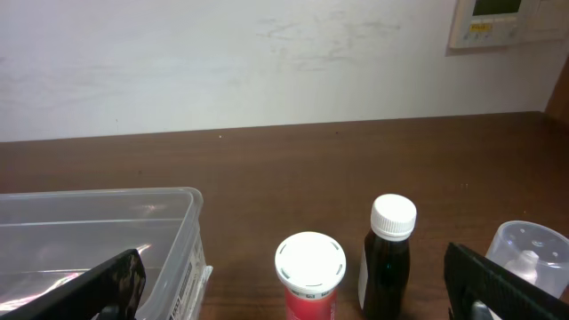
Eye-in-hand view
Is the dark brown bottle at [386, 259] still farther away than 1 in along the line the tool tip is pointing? yes
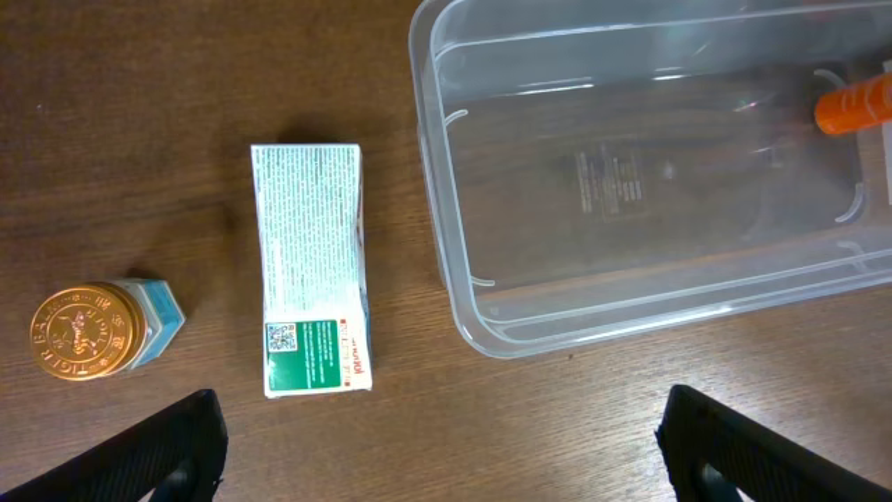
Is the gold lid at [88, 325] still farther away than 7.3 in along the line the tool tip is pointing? no
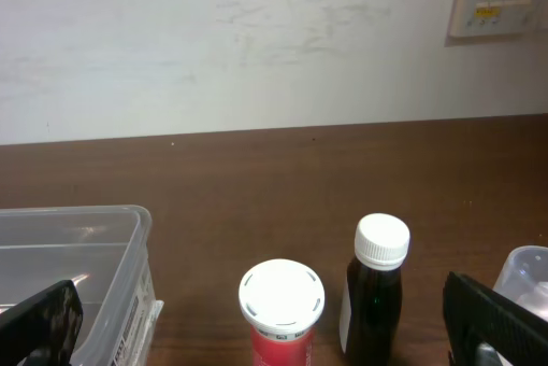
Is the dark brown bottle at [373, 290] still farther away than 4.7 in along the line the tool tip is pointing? no
